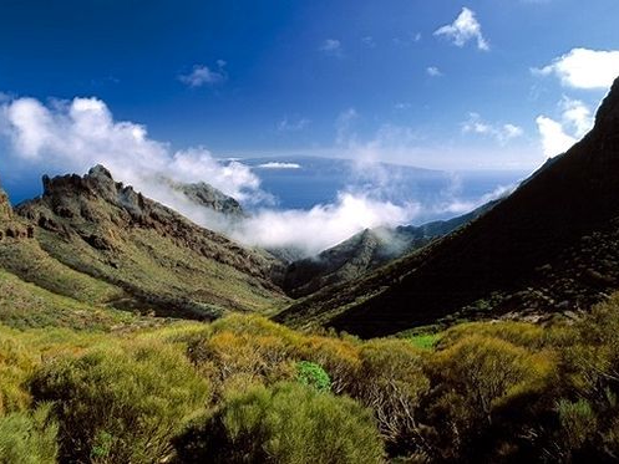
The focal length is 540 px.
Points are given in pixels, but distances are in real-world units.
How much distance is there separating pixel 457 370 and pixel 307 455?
23.3 feet

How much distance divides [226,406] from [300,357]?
7.13 meters

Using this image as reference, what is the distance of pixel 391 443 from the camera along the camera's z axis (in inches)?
492

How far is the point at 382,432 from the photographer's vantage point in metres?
12.7

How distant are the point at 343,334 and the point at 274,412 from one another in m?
12.7

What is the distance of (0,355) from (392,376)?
9.35 m

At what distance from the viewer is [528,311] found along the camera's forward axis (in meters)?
36.3

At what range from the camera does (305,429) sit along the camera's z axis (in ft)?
26.1

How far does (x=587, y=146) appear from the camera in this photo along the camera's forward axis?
5665 cm

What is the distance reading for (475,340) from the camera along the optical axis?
47.7 feet

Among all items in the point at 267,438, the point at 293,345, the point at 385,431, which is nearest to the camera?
the point at 267,438

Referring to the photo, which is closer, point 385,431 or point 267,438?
point 267,438

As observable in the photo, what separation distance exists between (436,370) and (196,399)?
730 cm

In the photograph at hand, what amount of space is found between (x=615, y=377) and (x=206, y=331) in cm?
1115

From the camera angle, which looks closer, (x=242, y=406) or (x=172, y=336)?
(x=242, y=406)

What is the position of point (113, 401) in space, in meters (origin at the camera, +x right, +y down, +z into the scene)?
(-3.16, 2.74, 8.67)

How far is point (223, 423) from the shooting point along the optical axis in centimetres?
846

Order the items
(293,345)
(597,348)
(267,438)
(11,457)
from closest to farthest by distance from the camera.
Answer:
1. (11,457)
2. (267,438)
3. (597,348)
4. (293,345)

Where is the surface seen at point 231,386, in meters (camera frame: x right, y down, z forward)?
(-1.76, 3.46, 12.04)

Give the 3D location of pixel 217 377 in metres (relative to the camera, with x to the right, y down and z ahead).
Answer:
(-2.32, 3.67, 13.52)

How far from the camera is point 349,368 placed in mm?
15205

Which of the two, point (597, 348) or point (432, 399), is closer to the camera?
point (597, 348)

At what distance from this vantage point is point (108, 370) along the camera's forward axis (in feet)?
29.8
